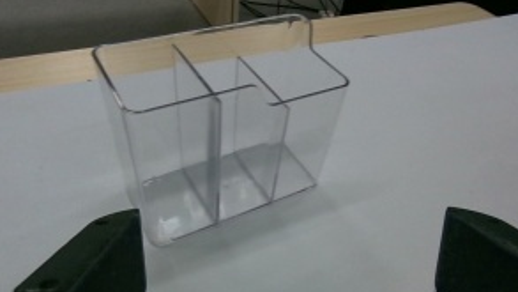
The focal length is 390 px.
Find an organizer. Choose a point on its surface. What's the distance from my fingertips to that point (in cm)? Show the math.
Where the fingertips would meet: pixel (294, 227), depth ≈ 11.4 cm
Organizer: pixel (223, 117), depth ≈ 19.0 cm
Forward = object depth - fingertip depth = 19.0 - 11.4 = 7.6 cm
Right of the fingertips ≈ -2.8 cm
Down from the fingertips ≈ -4.9 cm
Total distance = √(forward² + right² + down²) = √(7.6² + (-2.8)² + (-4.9)²) = 9.5 cm
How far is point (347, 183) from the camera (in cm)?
29.0
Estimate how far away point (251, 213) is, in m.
0.26
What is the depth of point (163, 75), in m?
0.22
